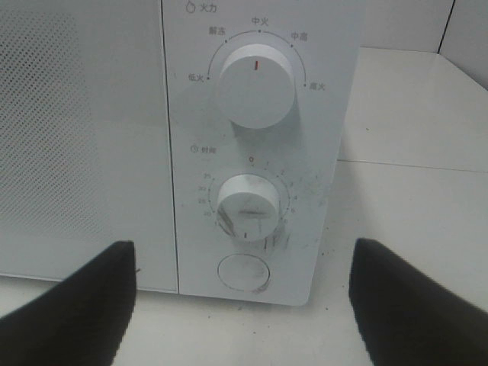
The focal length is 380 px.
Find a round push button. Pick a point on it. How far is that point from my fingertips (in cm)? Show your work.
Where the fingertips would meet: pixel (244, 267), depth ≈ 12.0 cm
Round push button: pixel (244, 274), depth ≈ 26.2 cm
Forward = object depth - fingertip depth = 26.2 - 12.0 = 14.2 cm
Right of the fingertips ≈ 0.0 cm
Down from the fingertips ≈ 4.2 cm
Distance = √(forward² + right² + down²) = √(14.2² + 0.0² + 4.2²) = 14.8 cm
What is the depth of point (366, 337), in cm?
11.0
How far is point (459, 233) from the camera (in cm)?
38.2
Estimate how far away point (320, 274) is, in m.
0.326
